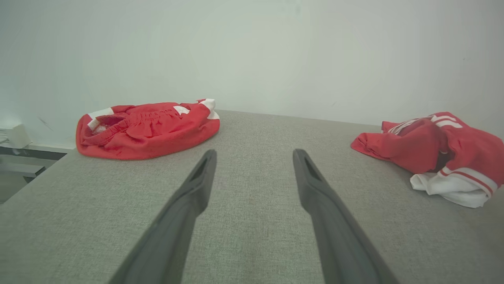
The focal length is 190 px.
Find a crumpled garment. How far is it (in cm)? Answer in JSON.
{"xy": [147, 128], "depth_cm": 28.8}
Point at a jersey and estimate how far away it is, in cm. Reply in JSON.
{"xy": [437, 151], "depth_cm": 25.9}
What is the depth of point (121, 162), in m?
0.277
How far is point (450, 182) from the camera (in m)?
0.245
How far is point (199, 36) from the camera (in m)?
0.537
